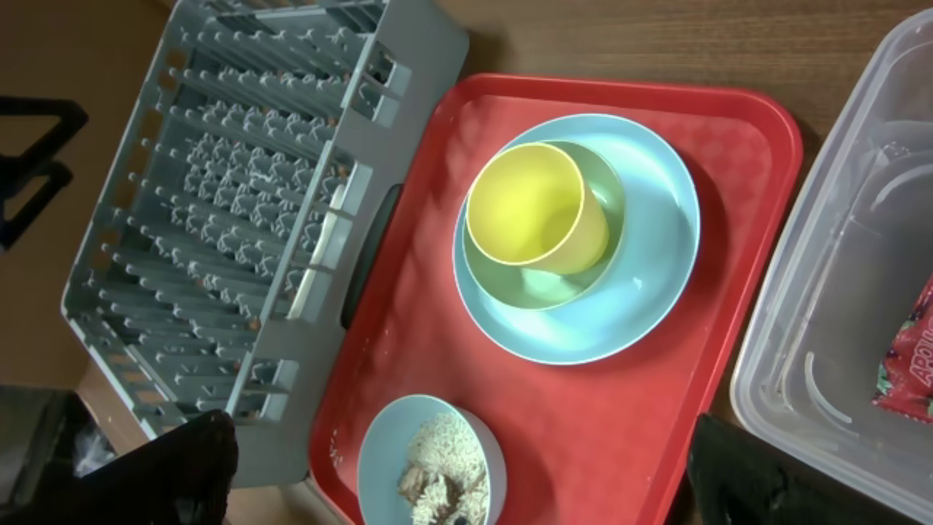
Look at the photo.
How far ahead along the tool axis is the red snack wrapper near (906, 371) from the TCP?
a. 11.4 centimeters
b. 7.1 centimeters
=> a. 11.4 centimeters
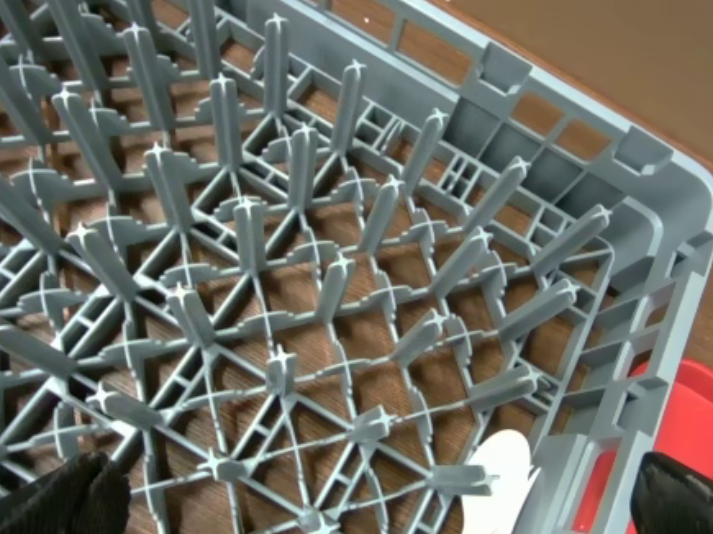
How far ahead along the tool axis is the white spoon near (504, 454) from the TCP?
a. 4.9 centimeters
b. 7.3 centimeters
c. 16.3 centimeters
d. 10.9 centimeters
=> c. 16.3 centimeters
